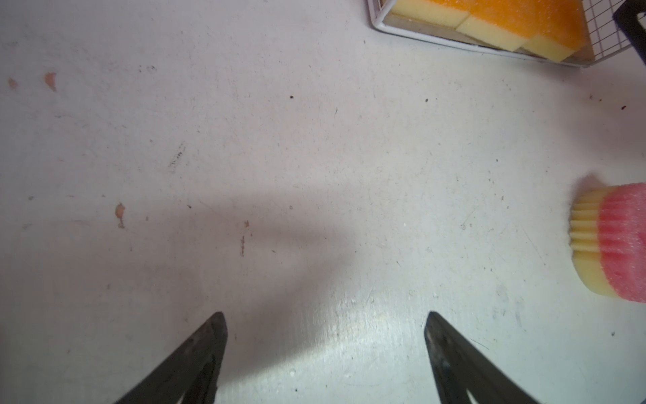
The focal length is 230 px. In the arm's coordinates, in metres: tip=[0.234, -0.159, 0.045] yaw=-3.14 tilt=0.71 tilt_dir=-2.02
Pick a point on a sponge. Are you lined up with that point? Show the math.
Sponge: at (501, 21)
Where the gripper would land, going straight down: (299, 304)
Gap right in the picture ≈ 0.145 m
Gap up in the picture ≈ 0.189 m
Picture right, in the arm's axes = (cos(yaw), sin(yaw)) = (cos(-3.14), sin(-3.14)) = (-1.000, -0.002)
Picture up, in the arm's axes = (-sin(yaw), cos(yaw)) = (0.002, -1.000)
Move = gap right × picture right + gap up × picture up = 0.145 × (-1.000, -0.002) + 0.189 × (0.002, -1.000) = (-0.145, -0.189) m
New position = tip + move = (0.234, -0.159) + (-0.145, -0.189) = (0.089, -0.348) m
Distance to move = √((-0.145)² + (-0.189)²) = 0.238 m
Lined up (within 0.02 m)? 0.238 ≥ 0.02, so no
